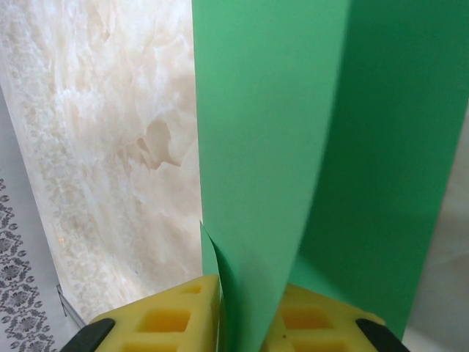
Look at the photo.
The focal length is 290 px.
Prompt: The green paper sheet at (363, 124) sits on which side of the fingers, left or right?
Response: To center on the green paper sheet at (363, 124), the arm must translate right.

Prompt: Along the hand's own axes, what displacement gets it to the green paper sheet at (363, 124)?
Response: In the end effector's own frame, reaching the green paper sheet at (363, 124) takes a move of 3.5 cm to the right, 5.2 cm up and 0.9 cm forward.

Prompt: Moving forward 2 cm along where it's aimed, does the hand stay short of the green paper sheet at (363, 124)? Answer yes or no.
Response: no

